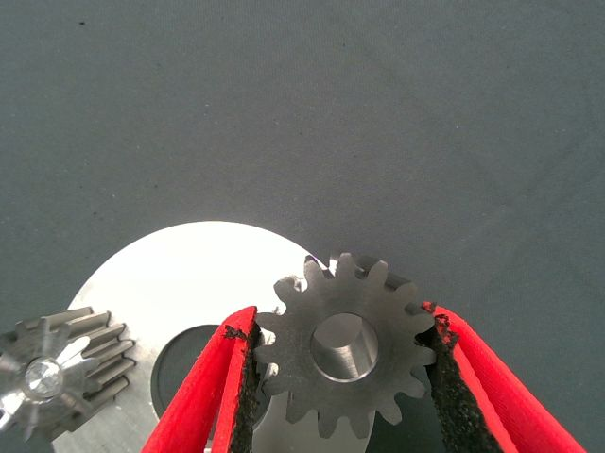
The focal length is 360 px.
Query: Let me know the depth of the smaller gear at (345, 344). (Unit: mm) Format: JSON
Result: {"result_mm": 96}
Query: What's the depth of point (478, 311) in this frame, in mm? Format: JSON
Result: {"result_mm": 163}
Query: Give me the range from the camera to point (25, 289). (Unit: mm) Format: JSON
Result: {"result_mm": 159}
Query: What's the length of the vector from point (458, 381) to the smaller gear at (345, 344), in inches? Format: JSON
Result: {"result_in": 1.2}
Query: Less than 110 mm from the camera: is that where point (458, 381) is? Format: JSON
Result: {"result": true}
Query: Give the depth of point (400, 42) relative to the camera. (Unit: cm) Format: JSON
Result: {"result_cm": 17.0}
